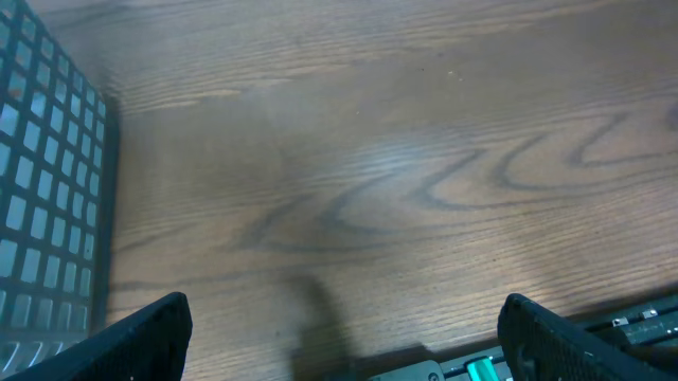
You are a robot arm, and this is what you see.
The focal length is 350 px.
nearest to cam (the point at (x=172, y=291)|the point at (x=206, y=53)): the point at (x=172, y=291)
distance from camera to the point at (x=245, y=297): 36.7 cm
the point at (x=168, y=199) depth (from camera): 41.7 cm
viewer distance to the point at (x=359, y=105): 46.1 cm
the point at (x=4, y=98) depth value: 27.3 cm
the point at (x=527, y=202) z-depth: 39.6 cm
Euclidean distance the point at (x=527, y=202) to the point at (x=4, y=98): 50.7 cm
